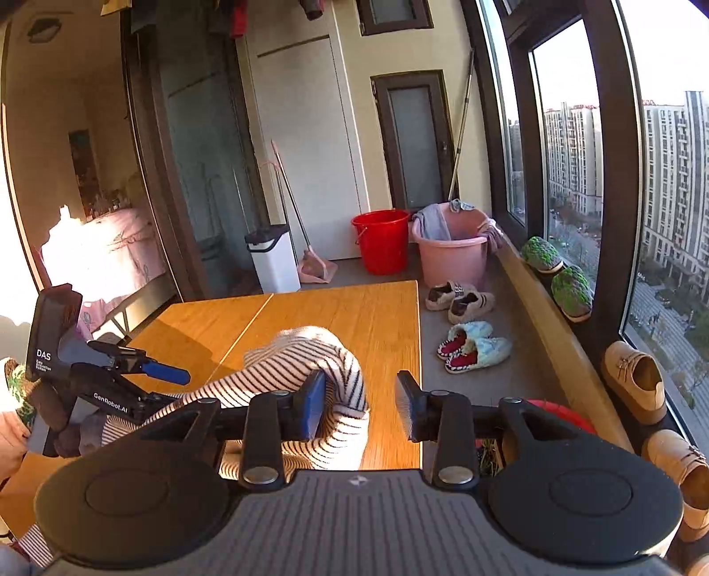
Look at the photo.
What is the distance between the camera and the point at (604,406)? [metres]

0.61

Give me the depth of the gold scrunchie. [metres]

gold scrunchie not visible

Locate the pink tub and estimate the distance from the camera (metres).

(452,253), 1.49 meters

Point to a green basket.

no green basket in view

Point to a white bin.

(273,262)

